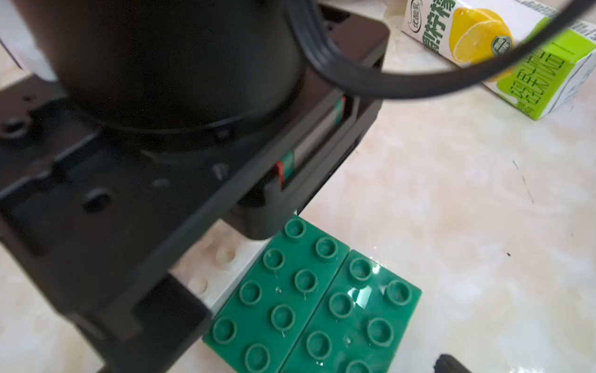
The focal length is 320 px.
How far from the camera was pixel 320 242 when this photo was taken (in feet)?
0.43

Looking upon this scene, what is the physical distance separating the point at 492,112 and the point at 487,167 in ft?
0.16

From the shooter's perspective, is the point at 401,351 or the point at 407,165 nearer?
the point at 401,351

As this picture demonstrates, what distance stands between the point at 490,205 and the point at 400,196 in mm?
50

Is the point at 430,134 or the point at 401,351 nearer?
the point at 401,351

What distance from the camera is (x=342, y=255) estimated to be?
0.430ft

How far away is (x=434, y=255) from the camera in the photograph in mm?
173

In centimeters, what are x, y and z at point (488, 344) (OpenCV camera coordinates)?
(8.7, 6.8, 14.8)

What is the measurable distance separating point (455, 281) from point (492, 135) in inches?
4.13

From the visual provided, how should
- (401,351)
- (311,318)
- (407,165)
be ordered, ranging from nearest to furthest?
(311,318), (401,351), (407,165)

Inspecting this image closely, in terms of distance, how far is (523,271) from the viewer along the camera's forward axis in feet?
0.54

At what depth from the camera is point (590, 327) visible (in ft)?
0.49

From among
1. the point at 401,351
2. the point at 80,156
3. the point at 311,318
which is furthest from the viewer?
the point at 401,351

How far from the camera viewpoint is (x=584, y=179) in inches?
7.62

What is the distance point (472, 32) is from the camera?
0.23 metres

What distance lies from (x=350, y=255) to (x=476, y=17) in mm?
188

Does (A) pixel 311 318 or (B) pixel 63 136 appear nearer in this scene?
(B) pixel 63 136

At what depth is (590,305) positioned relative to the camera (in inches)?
6.12

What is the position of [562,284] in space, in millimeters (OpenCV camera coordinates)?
(131, 46, 161)

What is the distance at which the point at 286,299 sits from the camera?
12.1 centimetres

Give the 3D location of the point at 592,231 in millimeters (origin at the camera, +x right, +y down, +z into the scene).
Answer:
(158, 23, 176)

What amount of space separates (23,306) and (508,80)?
1.077ft

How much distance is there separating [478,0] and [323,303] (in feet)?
0.73
